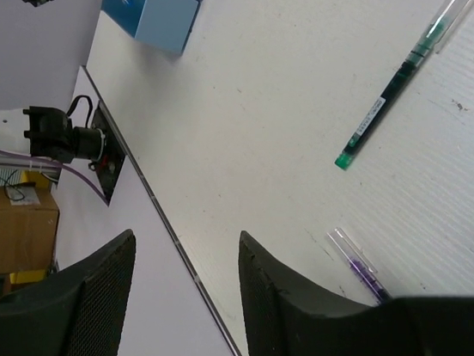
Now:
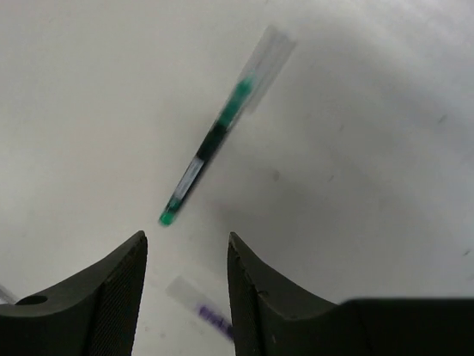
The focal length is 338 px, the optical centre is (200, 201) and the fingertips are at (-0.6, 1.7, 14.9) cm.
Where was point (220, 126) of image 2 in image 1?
[409, 63]
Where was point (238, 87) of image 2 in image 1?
[431, 29]
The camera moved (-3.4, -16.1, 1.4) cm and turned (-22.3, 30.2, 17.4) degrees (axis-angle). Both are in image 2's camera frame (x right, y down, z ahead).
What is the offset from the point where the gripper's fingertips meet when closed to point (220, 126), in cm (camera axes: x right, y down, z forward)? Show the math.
Same point in image 1: (409, 63)
Lens distortion: small
Corrected for the turn = (409, 63) rotated by (22.3, -30.2, -17.4) degrees = (160, -134)
Parallax in y = -134 - 126 = -260 px
Pixels from centre = -134 - 201 = -335 px
Depth = (focal length * move down - pixels from centre * move ahead) / parallax = (338 * (-16.1) - (-335) * 1.4) / (-260) = (-5441.8 - (-469)) / (-260) = -4972.8 / (-260) = 19.1 cm
Right of the camera = (x - centre x) * depth / focal length = (220 - 200) * 19.1 / 338 = 1.1 cm
Down from the camera = (y - centre y) * depth / focal length = (126 - 201) * 19.1 / 338 = -4.2 cm
From the fingertips = (right, down, depth) - fingertips = (1.1, -4.2, 19.1) - (-0.6, 1.7, 14.9) = (1.7, -5.9, 4.2) cm
Between the fingers? no
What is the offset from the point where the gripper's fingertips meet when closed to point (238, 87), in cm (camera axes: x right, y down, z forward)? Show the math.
Same point in image 1: (431, 29)
Lens distortion: small
Corrected for the turn = (431, 29) rotated by (22.3, -30.2, -17.4) degrees = (173, -184)
Parallax in y = -184 - 87 = -271 px
Pixels from centre = -184 - 201 = -385 px
Depth = (focal length * move down - pixels from centre * move ahead) / parallax = (338 * (-16.1) - (-385) * 1.4) / (-271) = (-5441.8 - (-539)) / (-271) = -4902.8 / (-271) = 18.1 cm
Right of the camera = (x - centre x) * depth / focal length = (238 - 200) * 18.1 / 338 = 2.0 cm
Down from the camera = (y - centre y) * depth / focal length = (87 - 201) * 18.1 / 338 = -6.1 cm
From the fingertips = (right, down, depth) - fingertips = (2.0, -6.1, 18.1) - (-0.6, 1.7, 14.9) = (2.6, -7.8, 3.2) cm
Between the fingers? no
